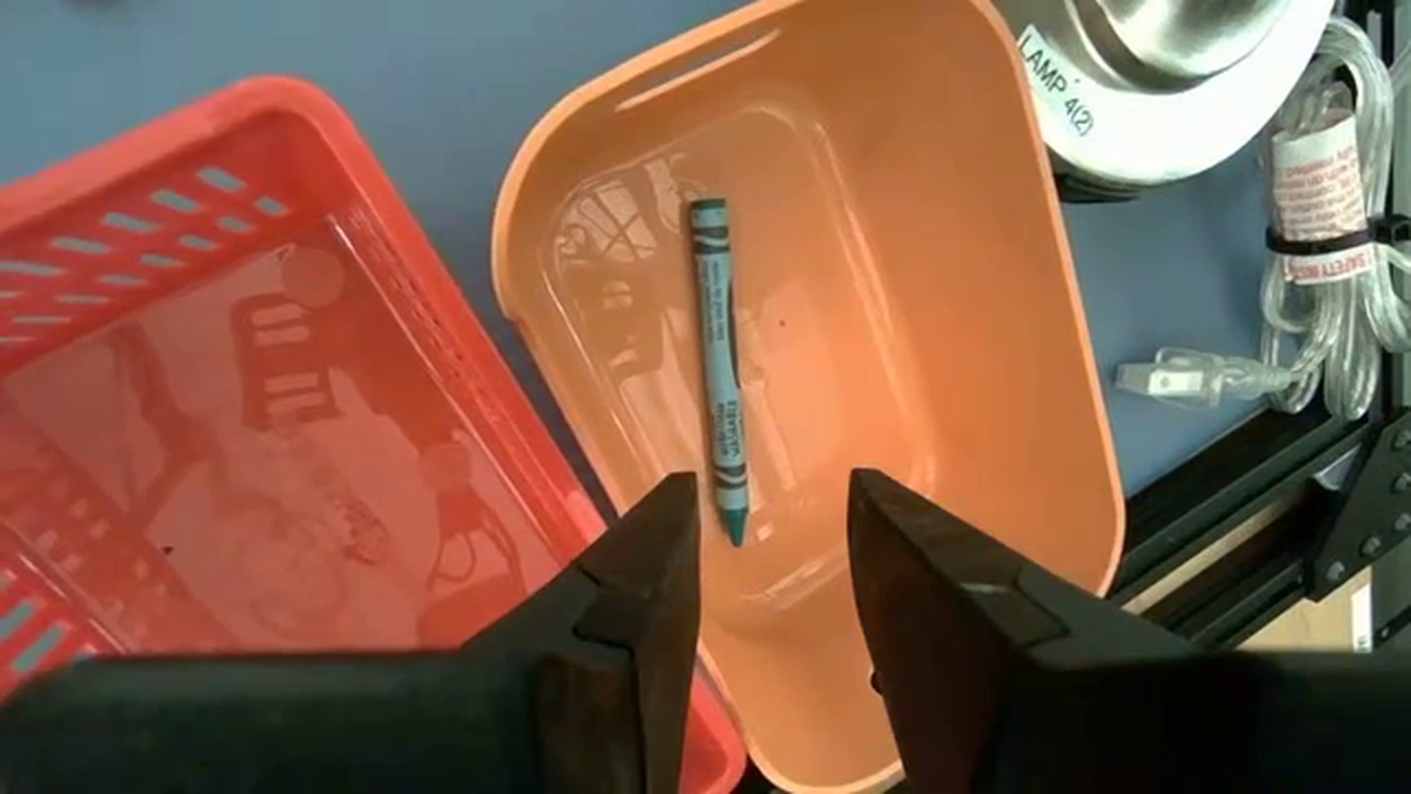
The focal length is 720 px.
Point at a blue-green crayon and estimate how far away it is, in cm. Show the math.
Position in the image: (715, 362)
Endpoints: (707, 198), (735, 546)
Size in pixels = √((735 − 707)² + (546 − 198)²) = 349 px
Actual size ≈ 9.0 cm
Depth = focal length × actual size / size in pixels = 720 × 9.0 / 349 = 18.6 cm
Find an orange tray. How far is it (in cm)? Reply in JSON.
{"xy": [971, 331], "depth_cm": 17.8}
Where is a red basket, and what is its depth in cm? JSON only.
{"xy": [199, 398], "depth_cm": 14.8}
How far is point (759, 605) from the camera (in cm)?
20.5
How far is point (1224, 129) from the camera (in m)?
0.19
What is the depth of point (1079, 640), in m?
0.06
